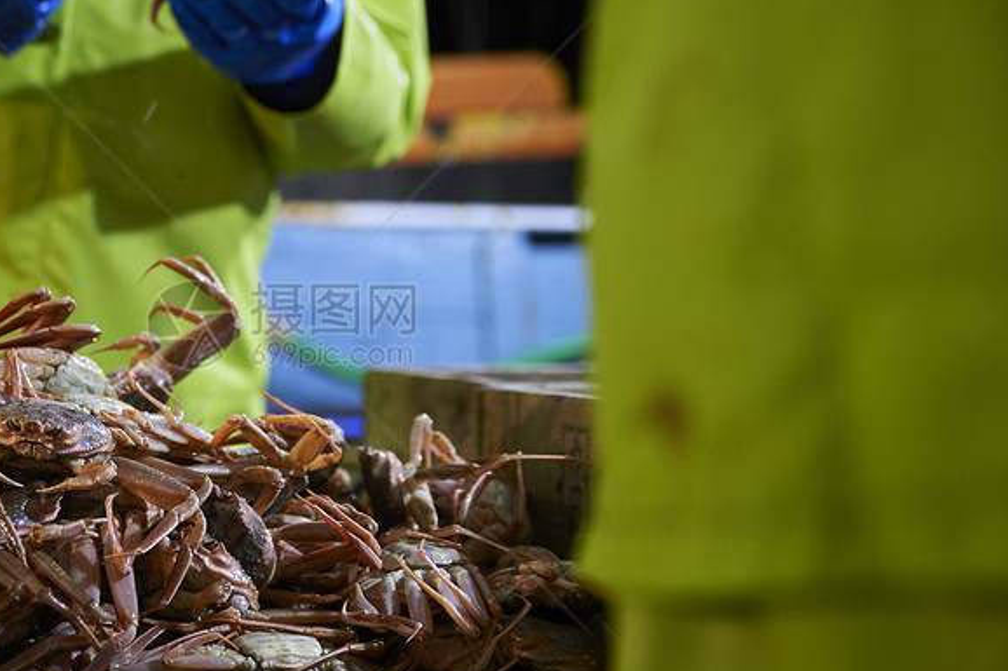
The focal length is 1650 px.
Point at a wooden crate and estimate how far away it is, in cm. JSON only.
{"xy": [501, 429], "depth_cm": 124.2}
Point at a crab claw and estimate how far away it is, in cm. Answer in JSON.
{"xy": [183, 347], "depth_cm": 118.9}
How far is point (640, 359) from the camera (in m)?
0.658
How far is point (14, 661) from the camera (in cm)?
94.2
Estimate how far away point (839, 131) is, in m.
0.632
